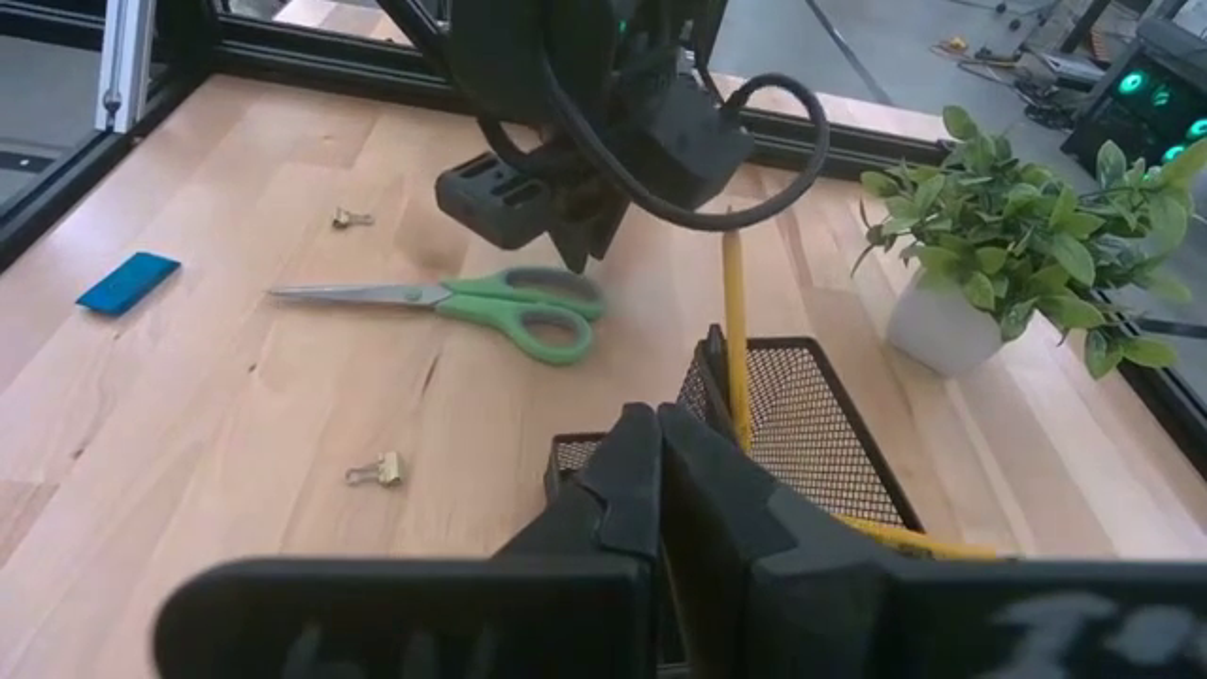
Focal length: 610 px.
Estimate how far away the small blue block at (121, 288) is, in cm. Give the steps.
Actual size ≈ 4.4 cm
Edges: (94, 311), (162, 257)
Size in the image = √((162 - 94)² + (311 - 257)²) = 87 px
Distance = focal length × actual size / size in the image = 610 × 4.4 / 87 = 30.9 cm
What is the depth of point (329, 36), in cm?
51.8
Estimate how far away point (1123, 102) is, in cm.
287.7
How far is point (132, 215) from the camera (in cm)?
36.7
